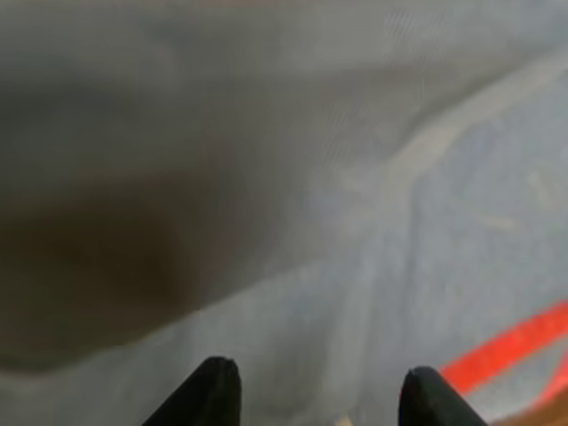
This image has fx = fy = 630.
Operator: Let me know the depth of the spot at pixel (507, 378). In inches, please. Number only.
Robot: 6.1
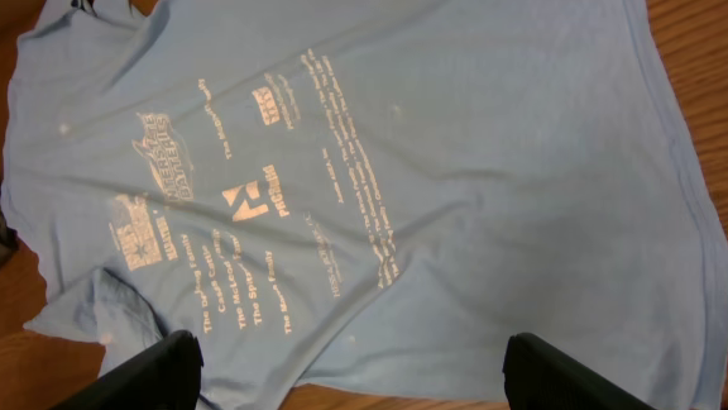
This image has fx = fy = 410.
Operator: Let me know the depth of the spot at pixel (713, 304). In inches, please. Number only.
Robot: 12.0
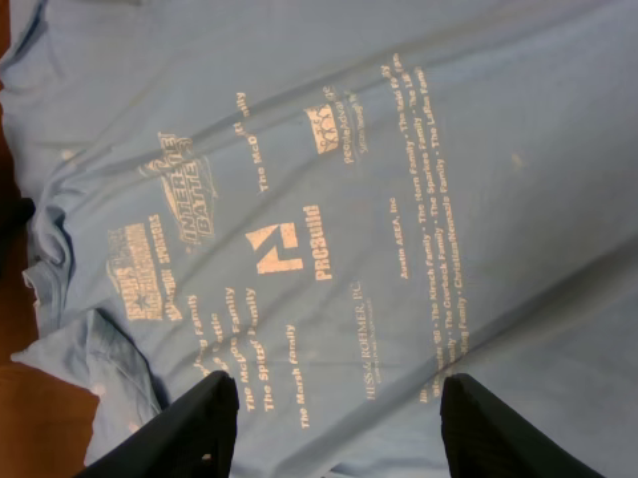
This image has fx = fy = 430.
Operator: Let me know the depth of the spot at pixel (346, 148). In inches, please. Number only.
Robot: 11.8
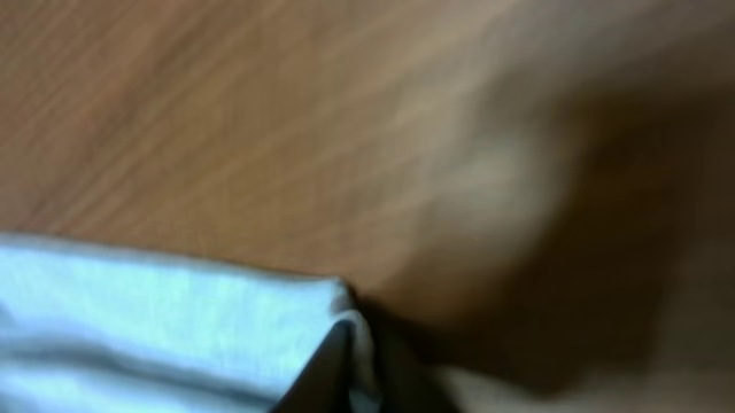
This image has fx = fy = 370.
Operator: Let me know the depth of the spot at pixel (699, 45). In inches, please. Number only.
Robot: 2.4
